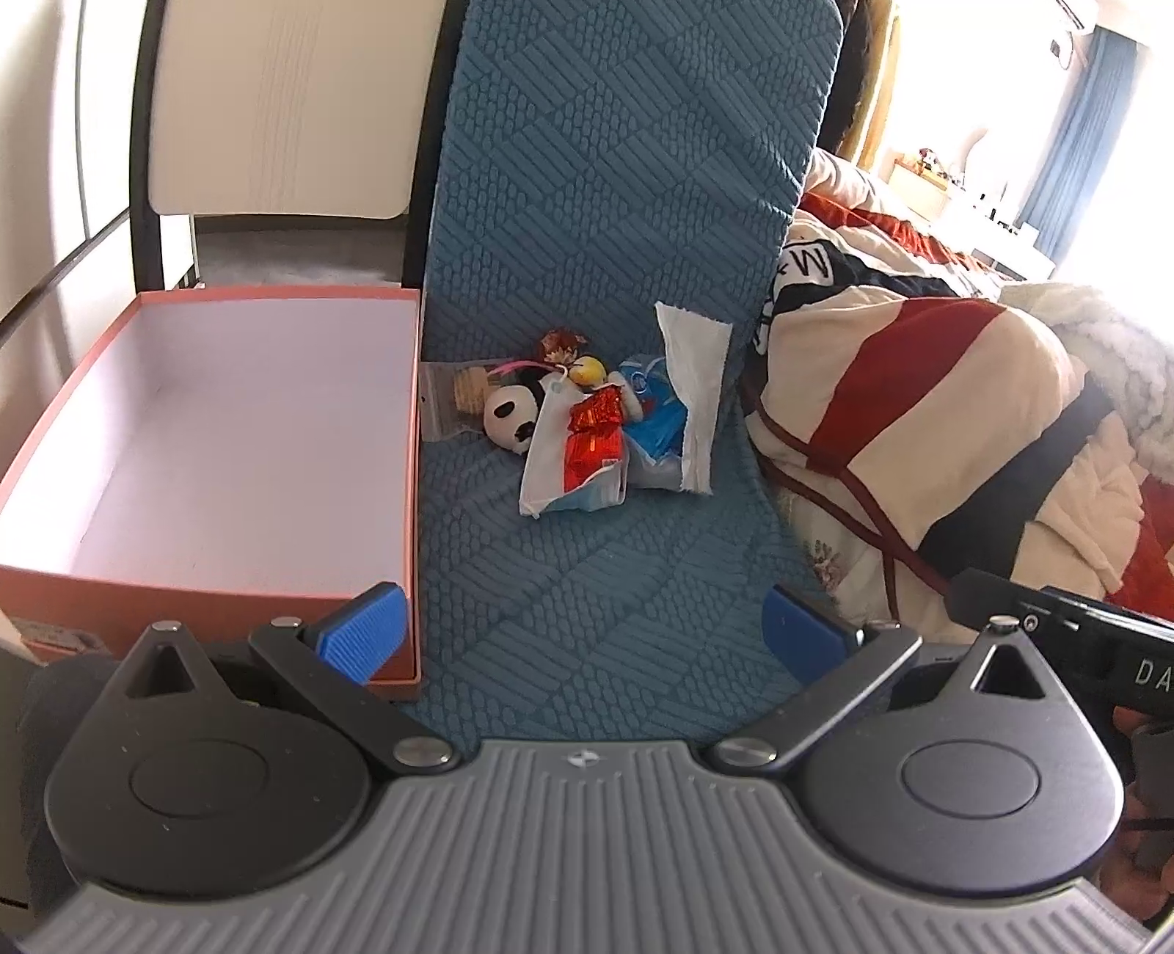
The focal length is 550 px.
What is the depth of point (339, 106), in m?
0.38
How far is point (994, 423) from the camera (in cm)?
36.0
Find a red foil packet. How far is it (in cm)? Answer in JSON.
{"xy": [596, 441], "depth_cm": 49.7}
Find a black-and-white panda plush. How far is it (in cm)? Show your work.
Position in the image: (512, 423)
Edge pixels: (486, 400), (537, 414)
Size in the image = sqrt((537 - 486)**2 + (414 - 400)**2) = 53 px
Real size ~ 5.1 cm
Depth = focal length * real size / size in the image = 550 * 5.1 / 53 = 52.9 cm
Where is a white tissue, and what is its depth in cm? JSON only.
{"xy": [694, 397], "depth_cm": 53.2}
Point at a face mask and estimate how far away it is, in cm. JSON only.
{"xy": [547, 470], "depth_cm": 50.9}
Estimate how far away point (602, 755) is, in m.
0.06
